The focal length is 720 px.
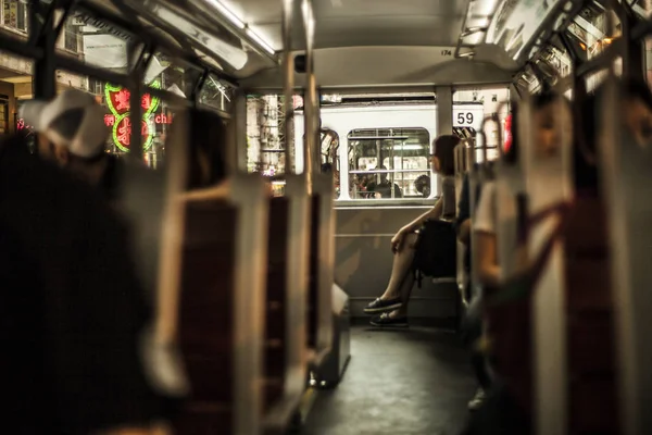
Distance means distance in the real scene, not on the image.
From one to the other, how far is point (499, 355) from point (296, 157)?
4864mm

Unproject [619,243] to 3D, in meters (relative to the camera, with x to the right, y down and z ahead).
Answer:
(0.71, 0.06, 1.74)

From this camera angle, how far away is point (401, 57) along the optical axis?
22.1 ft

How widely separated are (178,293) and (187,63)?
3.58 meters

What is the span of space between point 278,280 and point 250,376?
856 mm

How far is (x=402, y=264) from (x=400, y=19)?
2133 millimetres

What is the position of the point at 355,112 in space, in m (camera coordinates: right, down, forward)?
(0.28, -0.98, 6.77)

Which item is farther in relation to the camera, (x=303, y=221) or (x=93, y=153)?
(x=303, y=221)

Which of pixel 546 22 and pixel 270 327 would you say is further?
pixel 546 22

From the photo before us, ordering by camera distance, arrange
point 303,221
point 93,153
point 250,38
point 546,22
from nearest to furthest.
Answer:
point 93,153 → point 303,221 → point 546,22 → point 250,38

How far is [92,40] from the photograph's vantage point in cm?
443

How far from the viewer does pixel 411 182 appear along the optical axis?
676 cm

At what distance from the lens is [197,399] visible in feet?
8.41

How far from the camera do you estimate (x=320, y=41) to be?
6.73 meters

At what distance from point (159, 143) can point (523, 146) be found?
389 cm

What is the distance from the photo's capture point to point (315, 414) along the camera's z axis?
3.91 m

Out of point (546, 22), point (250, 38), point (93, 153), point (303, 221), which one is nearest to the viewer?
point (93, 153)

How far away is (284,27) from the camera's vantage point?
3.70 meters

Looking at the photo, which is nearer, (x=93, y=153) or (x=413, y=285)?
(x=93, y=153)

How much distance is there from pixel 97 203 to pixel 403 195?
5772mm

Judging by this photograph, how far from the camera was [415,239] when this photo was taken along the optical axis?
6.43 meters

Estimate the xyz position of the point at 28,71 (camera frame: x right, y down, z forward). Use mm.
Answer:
(-1624, -798, 3951)

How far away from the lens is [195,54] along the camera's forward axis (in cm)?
566
